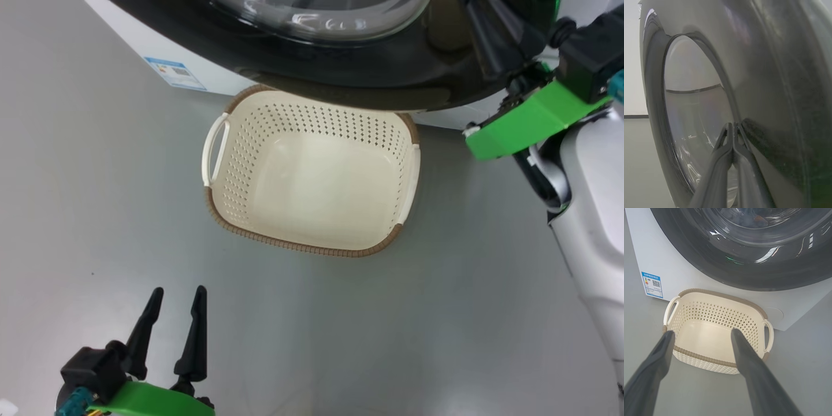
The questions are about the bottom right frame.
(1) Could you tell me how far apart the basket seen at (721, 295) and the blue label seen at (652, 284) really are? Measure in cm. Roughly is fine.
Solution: My estimate is 25 cm.
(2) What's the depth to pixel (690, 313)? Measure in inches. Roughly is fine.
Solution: It's about 20 in away.
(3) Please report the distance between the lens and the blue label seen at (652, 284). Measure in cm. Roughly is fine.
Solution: It's about 47 cm away.
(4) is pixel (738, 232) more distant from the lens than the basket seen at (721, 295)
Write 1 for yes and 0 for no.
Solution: 0
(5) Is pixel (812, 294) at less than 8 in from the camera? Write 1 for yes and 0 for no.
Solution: 0
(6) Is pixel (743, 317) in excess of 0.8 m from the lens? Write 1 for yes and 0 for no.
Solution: 0
